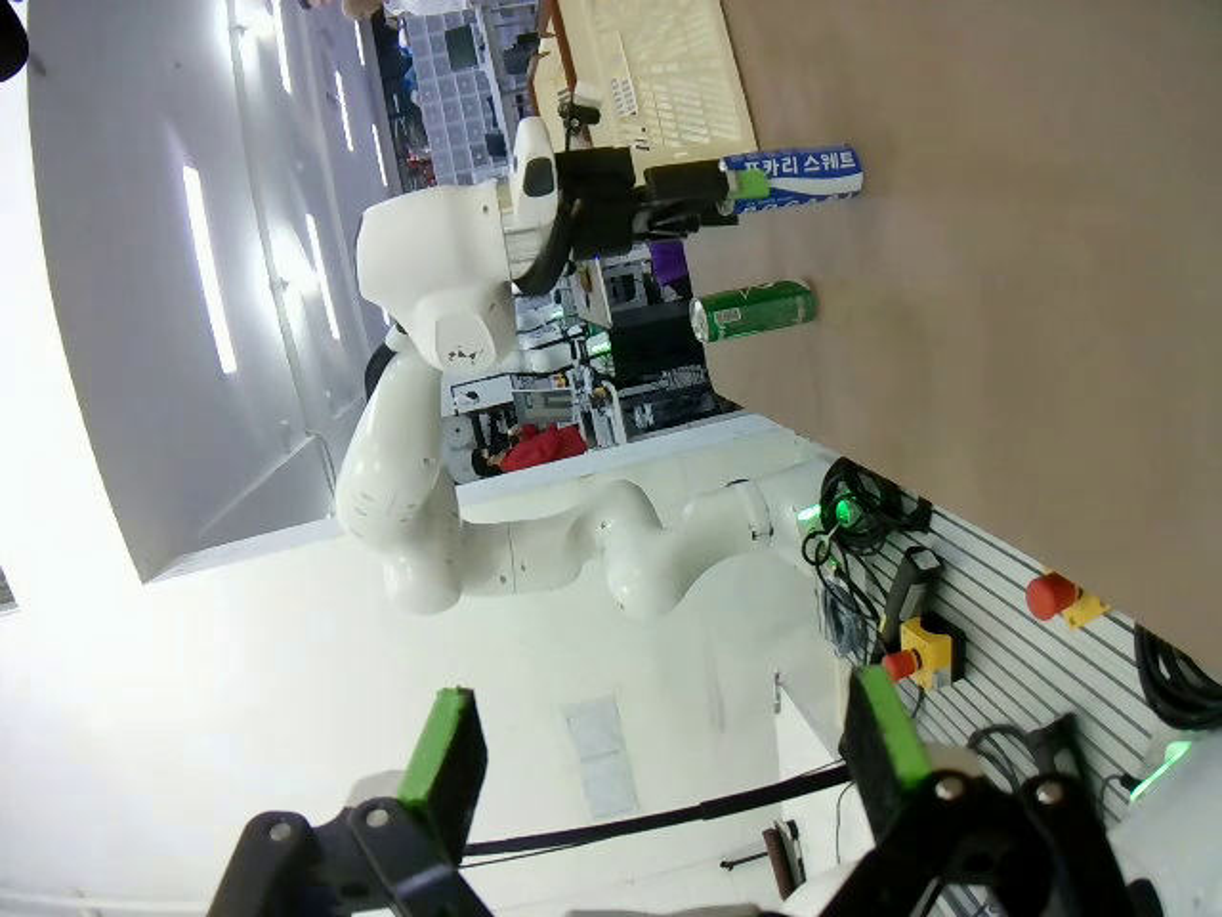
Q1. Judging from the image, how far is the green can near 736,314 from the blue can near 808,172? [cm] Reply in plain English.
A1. Measured in 3D, the distance from the green can near 736,314 to the blue can near 808,172 is 19.6 centimetres.

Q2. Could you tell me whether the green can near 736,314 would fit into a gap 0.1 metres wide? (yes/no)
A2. Yes

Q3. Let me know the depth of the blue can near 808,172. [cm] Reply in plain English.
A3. From the viewpoint of this photo, the blue can near 808,172 is 54.1 centimetres away.

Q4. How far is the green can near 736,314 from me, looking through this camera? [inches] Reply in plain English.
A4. In camera coordinates, the green can near 736,314 has a depth of 28.0 inches.

